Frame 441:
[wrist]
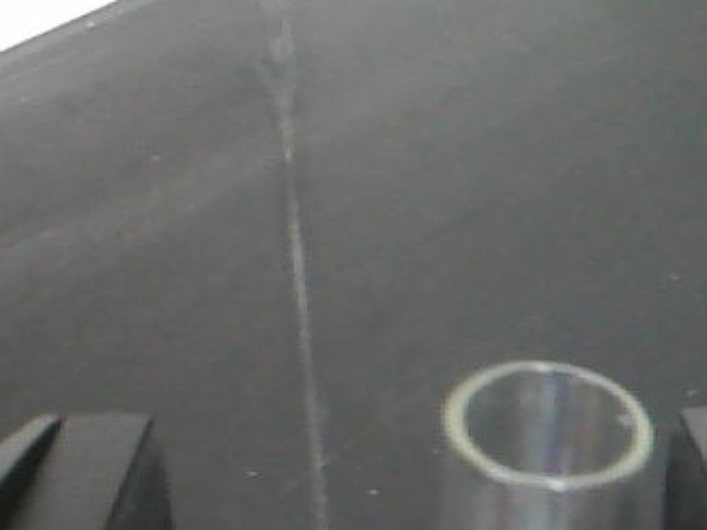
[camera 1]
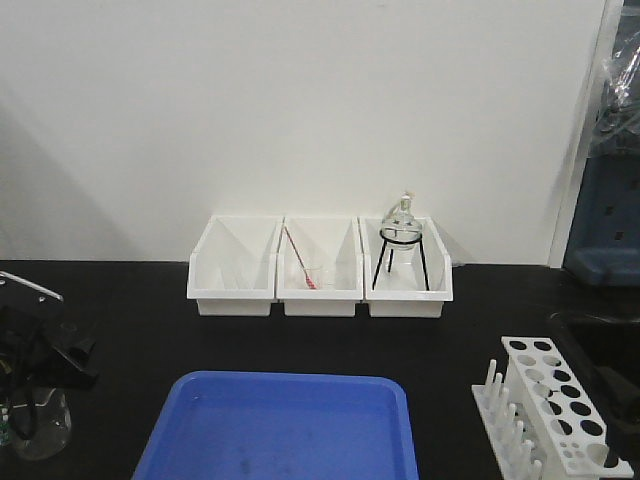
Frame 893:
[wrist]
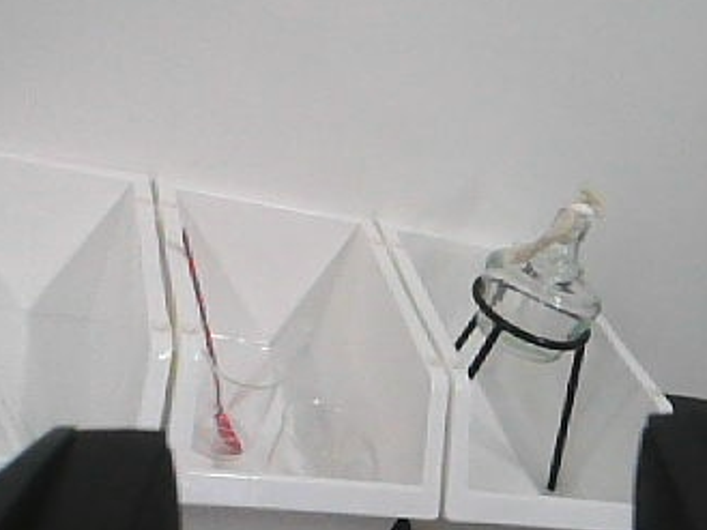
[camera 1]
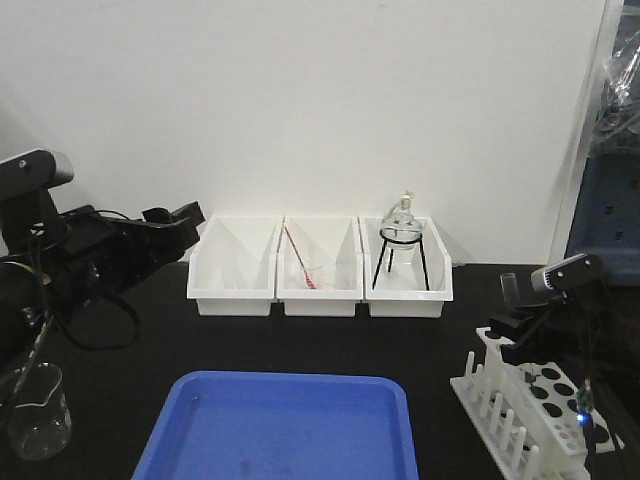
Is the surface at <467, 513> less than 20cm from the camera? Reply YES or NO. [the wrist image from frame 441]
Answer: NO
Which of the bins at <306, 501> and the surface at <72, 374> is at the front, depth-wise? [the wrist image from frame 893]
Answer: I'd say the bins at <306, 501>.
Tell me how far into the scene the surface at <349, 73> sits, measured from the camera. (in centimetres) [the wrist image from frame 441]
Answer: 43.8cm from the camera.
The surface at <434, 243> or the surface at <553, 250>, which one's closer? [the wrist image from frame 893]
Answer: The surface at <553, 250>, it seems.
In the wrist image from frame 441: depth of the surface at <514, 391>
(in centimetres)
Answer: It's about 12.2cm away.
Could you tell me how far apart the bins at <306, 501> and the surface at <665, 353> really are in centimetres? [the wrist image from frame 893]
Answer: That's roughly 44.7cm.
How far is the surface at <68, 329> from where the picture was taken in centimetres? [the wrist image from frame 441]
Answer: 40.4cm.
